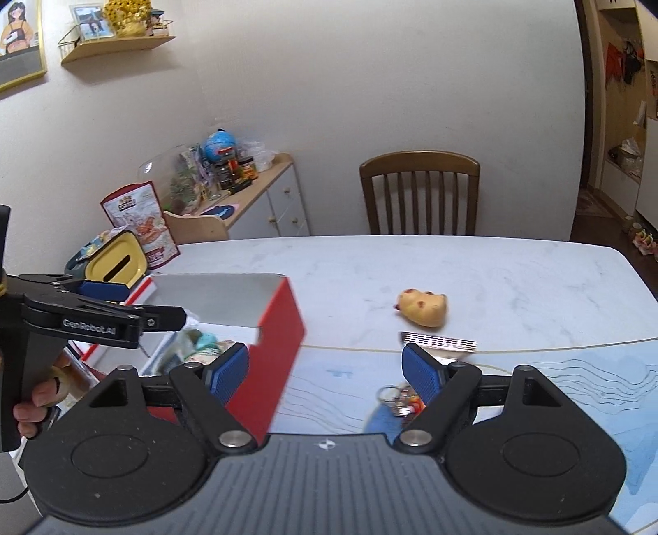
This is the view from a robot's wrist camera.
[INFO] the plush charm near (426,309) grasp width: 4.5 cm
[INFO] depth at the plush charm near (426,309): 40.3 cm
